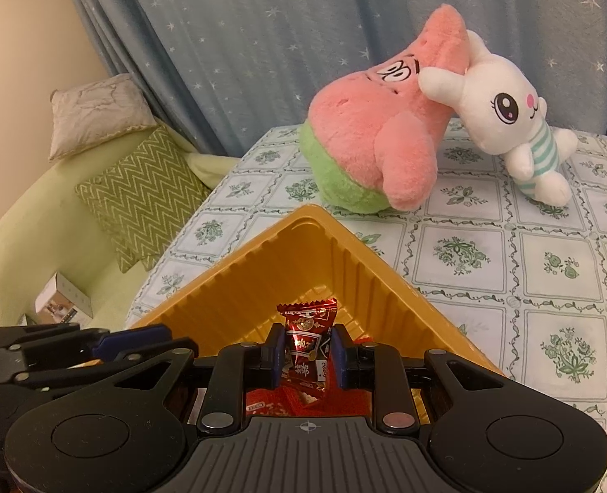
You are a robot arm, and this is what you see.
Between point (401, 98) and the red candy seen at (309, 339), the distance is 231 millimeters.
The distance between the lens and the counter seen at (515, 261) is 229 millimeters.
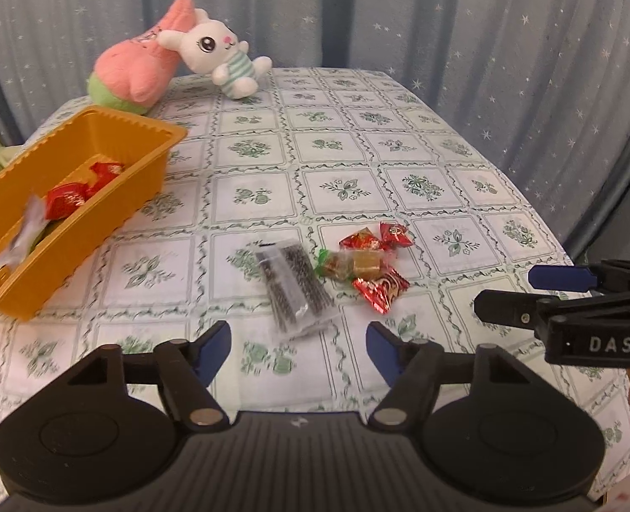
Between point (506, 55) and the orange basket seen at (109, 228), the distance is 922 millimeters.
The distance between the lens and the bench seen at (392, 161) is 382 millimeters.
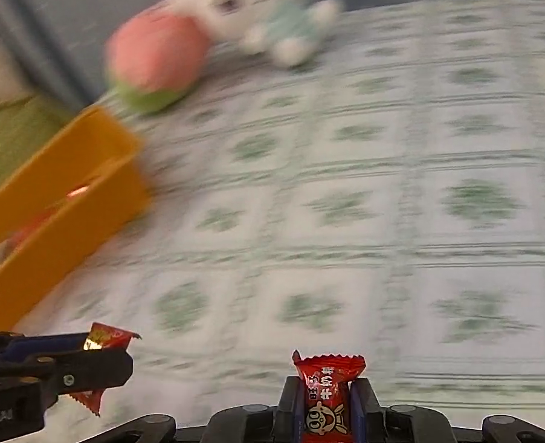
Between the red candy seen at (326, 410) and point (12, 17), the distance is 1606 millimeters.
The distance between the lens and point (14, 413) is 131 millimeters.
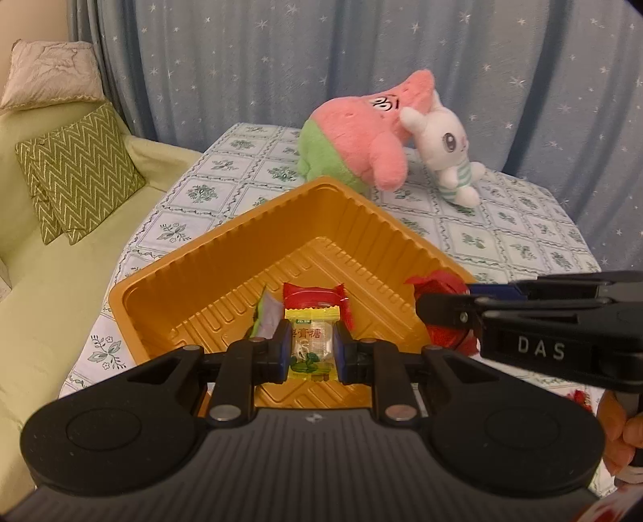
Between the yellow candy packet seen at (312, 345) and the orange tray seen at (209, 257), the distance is 170 millimeters.
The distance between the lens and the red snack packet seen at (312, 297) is 268 millimeters.
